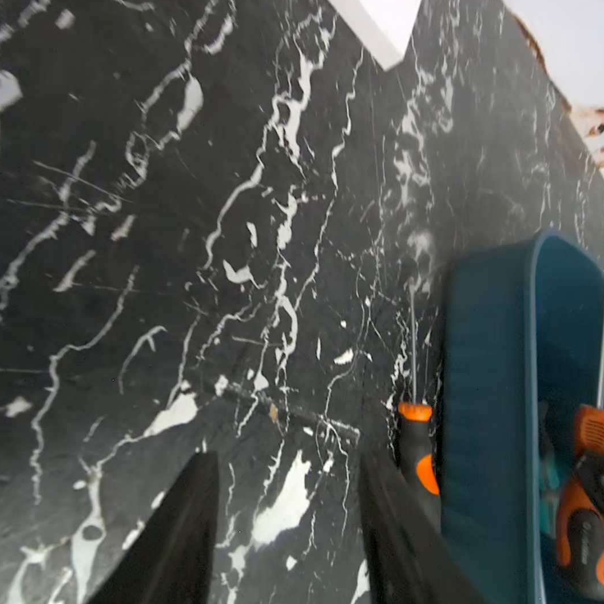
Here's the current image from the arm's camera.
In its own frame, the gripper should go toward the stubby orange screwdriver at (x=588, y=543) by 18.6 centimeters to the right and 17.2 centimeters down.
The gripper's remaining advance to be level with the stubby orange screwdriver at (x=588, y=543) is 7.7 centimeters.
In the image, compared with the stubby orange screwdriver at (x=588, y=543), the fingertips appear higher.
